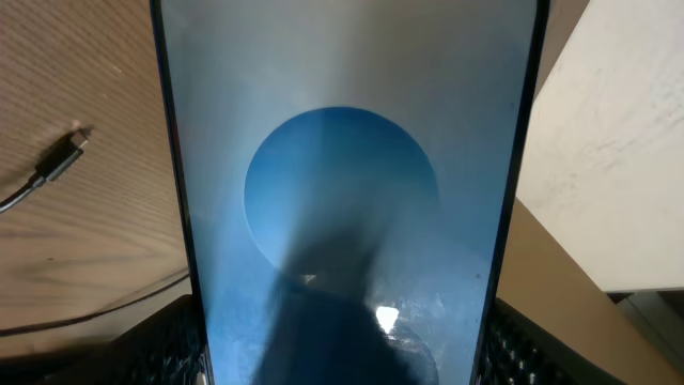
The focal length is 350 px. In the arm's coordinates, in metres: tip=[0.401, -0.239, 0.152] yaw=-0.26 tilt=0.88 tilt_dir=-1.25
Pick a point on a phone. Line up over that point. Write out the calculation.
Phone: pixel (347, 103)
Where the gripper would land: (341, 316)
Gap right in the image ≈ 0.021 m
Gap up in the image ≈ 0.044 m
Image right, in the arm's axes = (cos(yaw), sin(yaw)) = (cos(-0.26), sin(-0.26)) = (0.966, -0.257)
Image up, in the arm's axes = (-sin(yaw), cos(yaw)) = (0.257, 0.966)
Move = gap right × image right + gap up × image up = 0.021 × (0.966, -0.257) + 0.044 × (0.257, 0.966) = (0.032, 0.037) m
New position = tip + move = (0.401, -0.239) + (0.032, 0.037) = (0.433, -0.202) m
Length of the move = √(0.032² + 0.037²) = 0.049 m
Lined up to begin with (within 0.02 m)? 0.049 ≥ 0.02, so no
